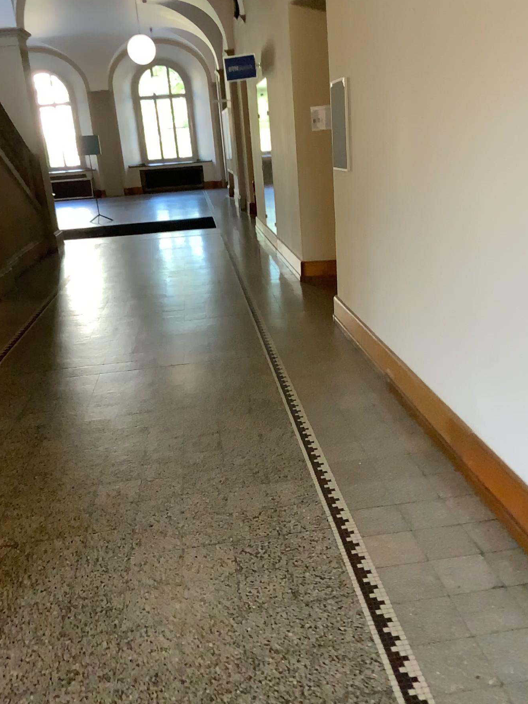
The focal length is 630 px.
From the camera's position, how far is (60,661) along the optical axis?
201cm

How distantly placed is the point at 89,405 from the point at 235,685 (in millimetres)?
2430

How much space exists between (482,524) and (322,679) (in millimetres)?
994

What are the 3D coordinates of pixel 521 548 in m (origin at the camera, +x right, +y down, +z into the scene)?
(0.94, 0.72, 2.32)

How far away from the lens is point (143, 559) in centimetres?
247

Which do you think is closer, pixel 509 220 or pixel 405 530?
pixel 509 220

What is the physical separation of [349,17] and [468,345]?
7.93ft

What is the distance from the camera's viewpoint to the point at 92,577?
94.2 inches

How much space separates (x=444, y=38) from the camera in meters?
2.60

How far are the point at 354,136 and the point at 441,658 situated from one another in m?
3.26

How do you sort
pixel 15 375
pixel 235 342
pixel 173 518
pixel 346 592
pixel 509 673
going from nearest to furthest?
pixel 509 673
pixel 346 592
pixel 173 518
pixel 15 375
pixel 235 342

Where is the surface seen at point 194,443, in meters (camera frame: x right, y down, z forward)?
(-0.37, 0.49, 3.39)

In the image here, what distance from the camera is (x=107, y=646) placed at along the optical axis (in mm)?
2060

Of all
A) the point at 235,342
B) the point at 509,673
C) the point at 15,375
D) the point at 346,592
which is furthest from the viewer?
the point at 235,342

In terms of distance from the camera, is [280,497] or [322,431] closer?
[280,497]

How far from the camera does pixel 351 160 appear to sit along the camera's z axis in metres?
4.35

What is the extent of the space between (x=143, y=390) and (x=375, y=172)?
6.60 ft

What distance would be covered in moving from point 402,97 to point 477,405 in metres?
1.59

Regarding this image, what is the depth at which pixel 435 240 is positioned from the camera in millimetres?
3005

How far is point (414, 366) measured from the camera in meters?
3.51

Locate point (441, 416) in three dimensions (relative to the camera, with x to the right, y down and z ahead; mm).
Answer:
(859, 315, 3070)

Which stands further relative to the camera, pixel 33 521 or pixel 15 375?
pixel 15 375

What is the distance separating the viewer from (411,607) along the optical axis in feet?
6.91
